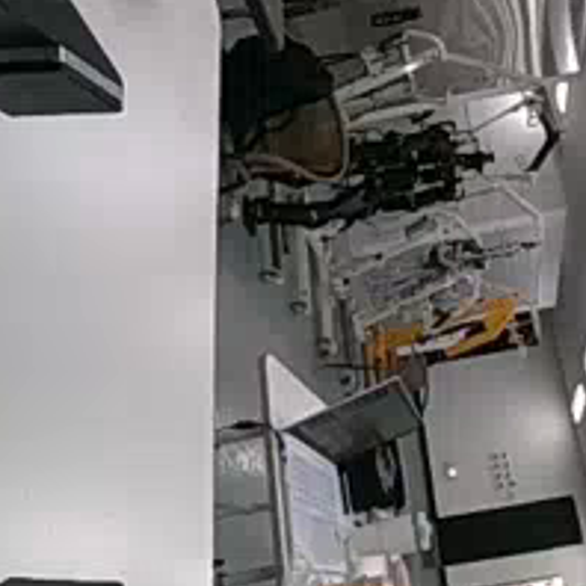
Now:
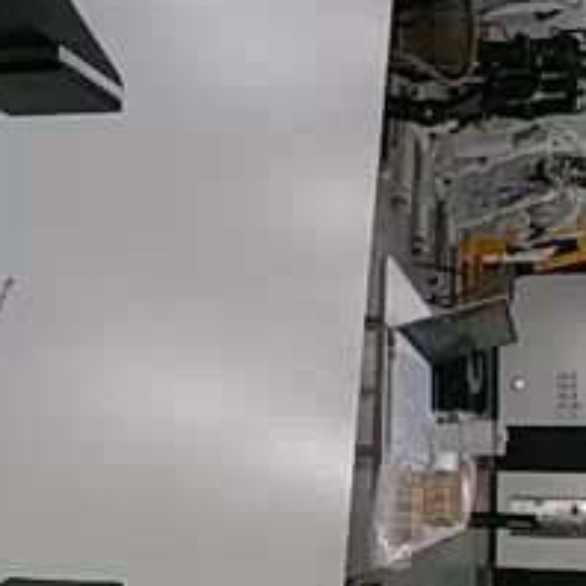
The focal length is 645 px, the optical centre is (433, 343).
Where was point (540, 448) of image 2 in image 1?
[483, 534]
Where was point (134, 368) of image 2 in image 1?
out of view
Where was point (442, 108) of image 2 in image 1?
[327, 208]
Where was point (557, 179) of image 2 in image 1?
[452, 263]
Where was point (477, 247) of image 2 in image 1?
[387, 341]
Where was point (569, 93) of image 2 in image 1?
[448, 181]
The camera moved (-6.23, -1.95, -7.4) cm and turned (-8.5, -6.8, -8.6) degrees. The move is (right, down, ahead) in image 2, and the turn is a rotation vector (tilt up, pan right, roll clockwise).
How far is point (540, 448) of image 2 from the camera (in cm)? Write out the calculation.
In image 1: (483, 534)
Lens distortion: small
Without the rotation = (483, 534) rotated by (8.5, 6.8, 8.6) degrees = (536, 447)
Shift in x = 536 - 540 = -4 px, too small to triangulate
Depth ≈ 1003.7 cm
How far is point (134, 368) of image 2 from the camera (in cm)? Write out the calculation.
In image 1: out of view, so can't triangulate
Depth ≈ 28.9 cm
